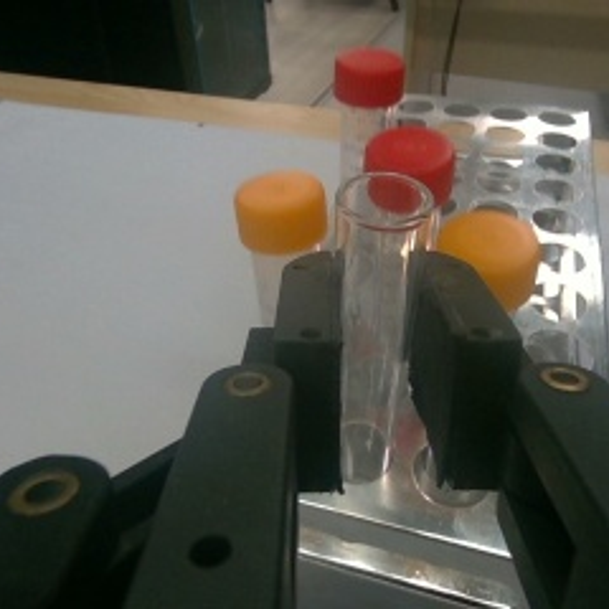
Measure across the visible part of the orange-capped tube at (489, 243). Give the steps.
True size ≈ 1.9 cm
Endpoints: (458, 216), (533, 280)
Size in pixels = sqrt((533 - 458)^2 + (280 - 216)^2) = 99 px
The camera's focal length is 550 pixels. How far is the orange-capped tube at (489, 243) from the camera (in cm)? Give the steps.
Depth = focal length * true size / size in pixels = 550 * 1.9 / 99 = 10.6 cm
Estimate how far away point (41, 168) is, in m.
0.396
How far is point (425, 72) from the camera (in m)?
1.480
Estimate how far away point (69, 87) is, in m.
0.560
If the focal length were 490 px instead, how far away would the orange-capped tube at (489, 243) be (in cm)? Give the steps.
Depth = focal length * true size / size in pixels = 490 * 1.9 / 99 = 9.4 cm
